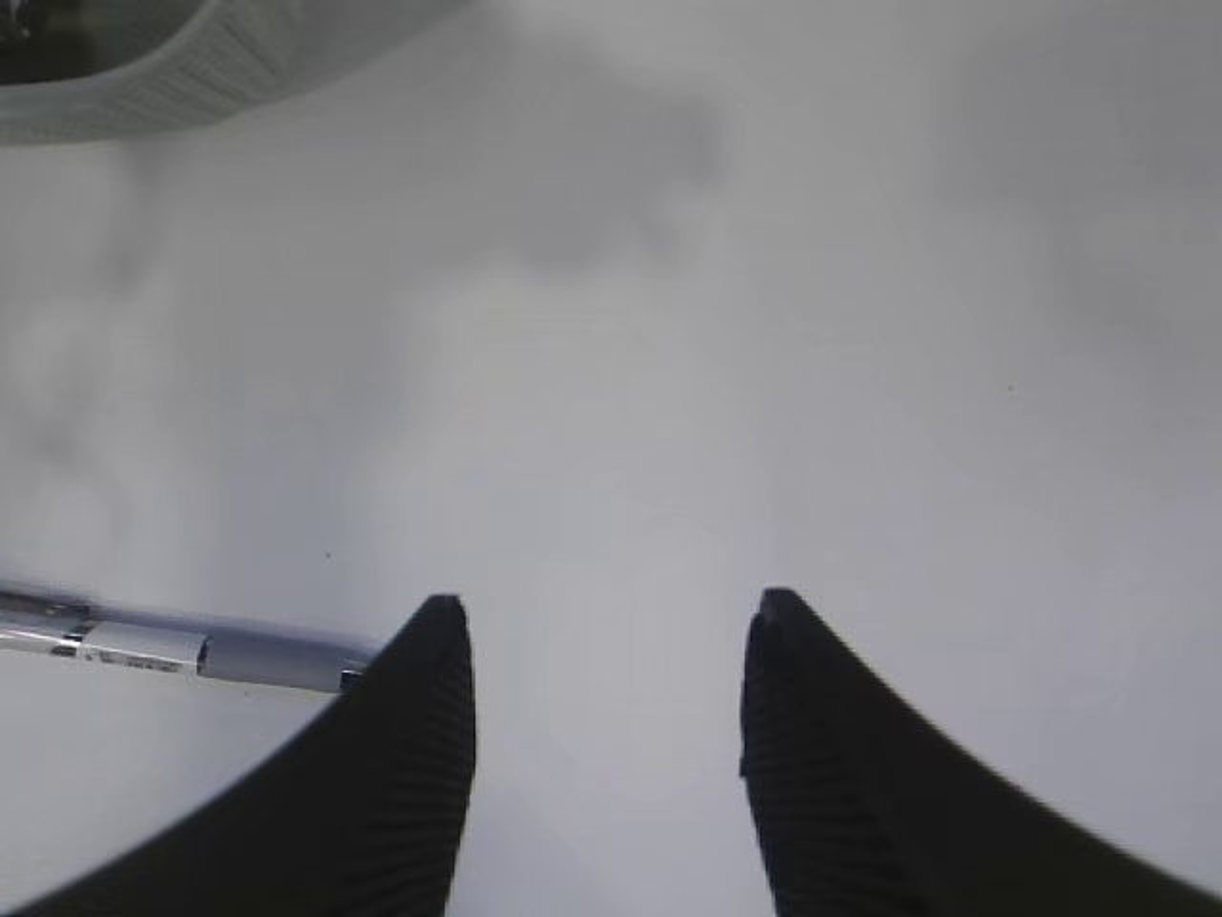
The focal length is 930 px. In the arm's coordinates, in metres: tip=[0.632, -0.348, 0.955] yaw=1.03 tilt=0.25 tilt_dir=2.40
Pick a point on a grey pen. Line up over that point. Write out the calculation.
Grey pen: at (48, 625)
Spot straight below the gripper: (567, 407)
Offset right in the image ≈ -0.147 m
Offset up in the image ≈ -0.059 m
Image right, in the arm's axes = (cos(yaw), sin(yaw)) = (cos(1.03), sin(1.03)) = (0.515, 0.857)
Image up, in the arm's axes = (-sin(yaw), cos(yaw)) = (-0.857, 0.515)
Move = offset right × image right + offset up × image up = -0.147 × (0.515, 0.857) + (-0.059) × (-0.857, 0.515) = (-0.025, -0.156) m
New position = tip + move = (0.632, -0.348) + (-0.025, -0.156) = (0.607, -0.504) m
Length of the move = √((-0.025)² + (-0.156)²) = 0.158 m
Already lined up (within 0.02 m)? 0.158 ≥ 0.02, so no
